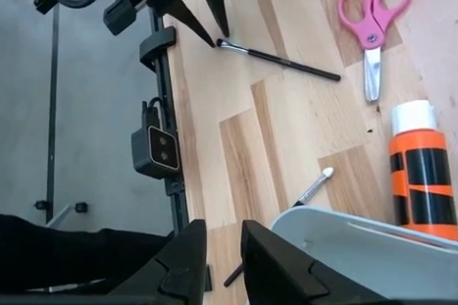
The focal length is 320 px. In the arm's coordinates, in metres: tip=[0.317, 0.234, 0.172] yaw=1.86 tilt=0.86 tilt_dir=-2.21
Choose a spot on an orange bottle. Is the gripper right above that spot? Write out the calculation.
Orange bottle: pixel (420, 163)
Spot straight below the gripper: (336, 257)
Offset right in the picture ≈ 0.064 m
Offset up in the picture ≈ 0.057 m
Picture right, in the arm's axes = (cos(yaw), sin(yaw)) = (cos(1.86), sin(1.86)) = (-0.285, 0.958)
Picture up, in the arm's axes = (-sin(yaw), cos(yaw)) = (-0.958, -0.285)
Move = offset right × picture right + offset up × picture up = 0.064 × (-0.285, 0.958) + 0.057 × (-0.958, -0.285) = (-0.073, 0.045) m
Goal = tip + move = (0.317, 0.234) + (-0.073, 0.045) = (0.244, 0.279) m
Length of the move = √((-0.073)² + 0.045²) = 0.086 m
Lined up (within 0.02 m)? 0.086 ≥ 0.02, so no
